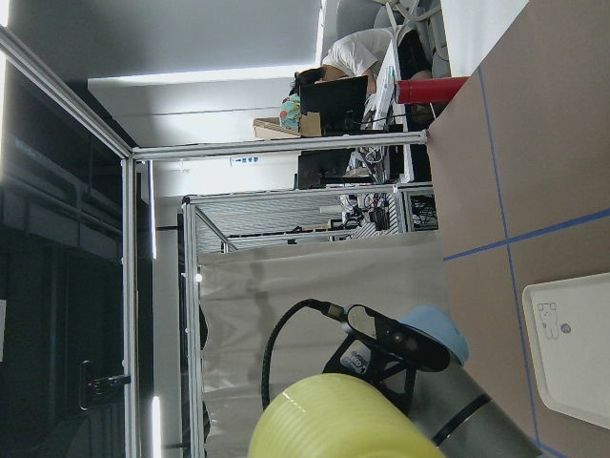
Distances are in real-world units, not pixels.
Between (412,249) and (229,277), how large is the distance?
0.783m

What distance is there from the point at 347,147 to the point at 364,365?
1053 millimetres

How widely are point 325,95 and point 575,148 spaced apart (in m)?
1.513

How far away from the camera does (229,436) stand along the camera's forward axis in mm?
1733

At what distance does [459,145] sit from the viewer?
112.5 centimetres

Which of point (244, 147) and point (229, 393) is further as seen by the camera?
point (229, 393)

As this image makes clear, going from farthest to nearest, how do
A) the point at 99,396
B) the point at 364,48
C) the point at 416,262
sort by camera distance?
the point at 364,48 > the point at 416,262 > the point at 99,396

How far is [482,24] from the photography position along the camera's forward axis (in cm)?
116.5

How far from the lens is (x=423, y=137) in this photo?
1.346 metres

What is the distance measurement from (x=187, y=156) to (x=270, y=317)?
808mm

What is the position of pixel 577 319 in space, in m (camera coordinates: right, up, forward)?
(0.436, -0.147, 0.708)

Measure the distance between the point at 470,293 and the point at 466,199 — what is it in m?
0.240

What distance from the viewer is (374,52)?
255.4 cm

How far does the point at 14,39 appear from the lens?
745 mm

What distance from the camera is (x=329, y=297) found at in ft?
6.015

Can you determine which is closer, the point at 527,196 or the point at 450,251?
the point at 527,196

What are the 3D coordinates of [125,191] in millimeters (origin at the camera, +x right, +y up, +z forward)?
(-532, 107, 1296)

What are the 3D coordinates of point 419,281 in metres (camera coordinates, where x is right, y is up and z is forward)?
(0.478, -0.224, 1.855)

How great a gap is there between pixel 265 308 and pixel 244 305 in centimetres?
8.9

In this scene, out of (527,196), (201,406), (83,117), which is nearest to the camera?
(527,196)

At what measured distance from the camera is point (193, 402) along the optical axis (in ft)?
5.687

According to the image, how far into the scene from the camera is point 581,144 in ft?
2.188

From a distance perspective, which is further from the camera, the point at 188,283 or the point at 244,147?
the point at 188,283
